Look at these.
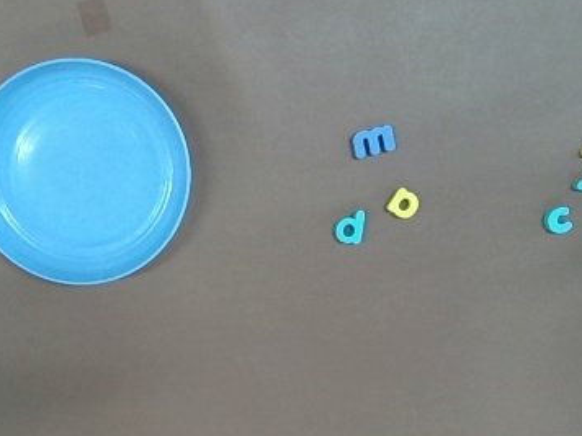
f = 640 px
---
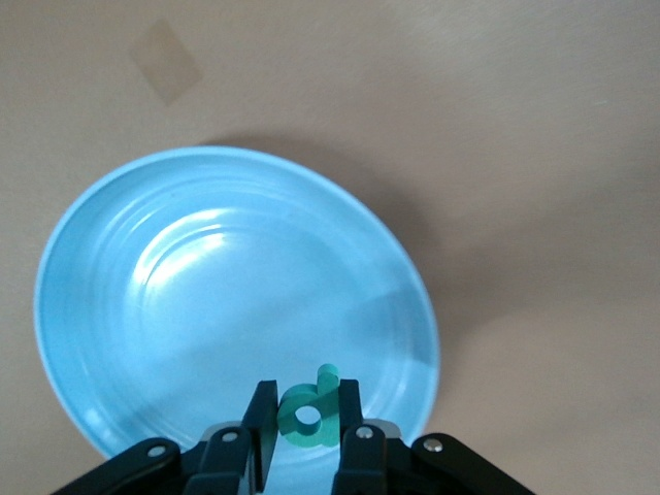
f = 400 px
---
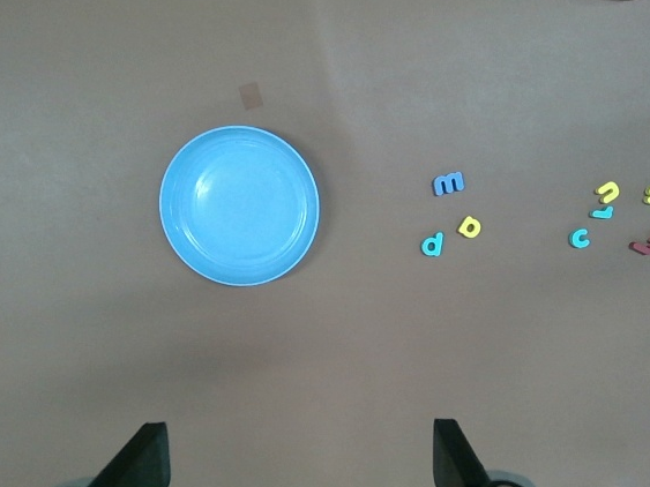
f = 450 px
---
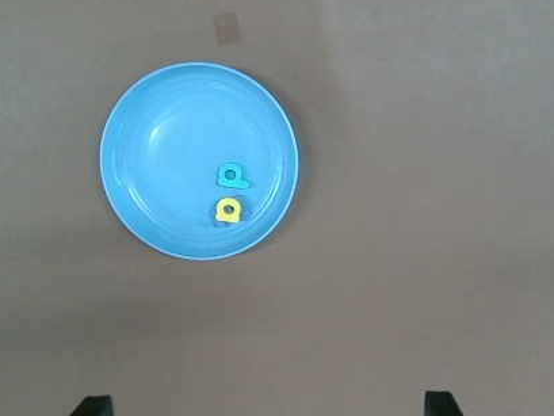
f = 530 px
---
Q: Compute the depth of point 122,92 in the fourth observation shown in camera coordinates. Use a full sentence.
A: The range from the camera to point 122,92 in the fourth observation shown is 0.541 m.
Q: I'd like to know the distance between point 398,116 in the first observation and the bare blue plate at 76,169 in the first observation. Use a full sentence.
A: In the real scene, point 398,116 in the first observation and the bare blue plate at 76,169 in the first observation are separated by 0.294 m, point to point.
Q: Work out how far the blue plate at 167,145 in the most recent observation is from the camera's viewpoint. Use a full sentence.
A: The estimated depth of the blue plate at 167,145 in the most recent observation from the camera is 0.542 m.
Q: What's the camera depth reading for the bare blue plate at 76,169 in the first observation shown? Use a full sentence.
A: Measured from the camera, the bare blue plate at 76,169 in the first observation shown is 0.549 m away.
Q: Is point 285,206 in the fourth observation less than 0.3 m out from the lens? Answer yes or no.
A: no
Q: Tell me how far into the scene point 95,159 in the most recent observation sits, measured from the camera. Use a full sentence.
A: The scene depth at point 95,159 in the most recent observation is 0.552 m.
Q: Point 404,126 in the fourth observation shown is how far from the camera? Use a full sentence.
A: The picture puts point 404,126 in the fourth observation shown at a depth of 0.544 m.
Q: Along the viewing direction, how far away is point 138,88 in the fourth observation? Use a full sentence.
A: The distance from the camera to point 138,88 in the fourth observation comes out to 0.519 m.
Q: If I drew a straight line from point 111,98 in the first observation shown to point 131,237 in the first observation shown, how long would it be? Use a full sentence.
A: The vector from point 111,98 in the first observation shown to point 131,237 in the first observation shown has a length of 0.124 m.
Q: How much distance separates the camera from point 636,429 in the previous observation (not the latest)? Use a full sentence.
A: In camera coordinates, point 636,429 in the previous observation (not the latest) has a depth of 0.628 m.
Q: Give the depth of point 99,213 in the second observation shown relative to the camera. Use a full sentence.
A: Measured from the camera, point 99,213 in the second observation shown is 0.184 m away.
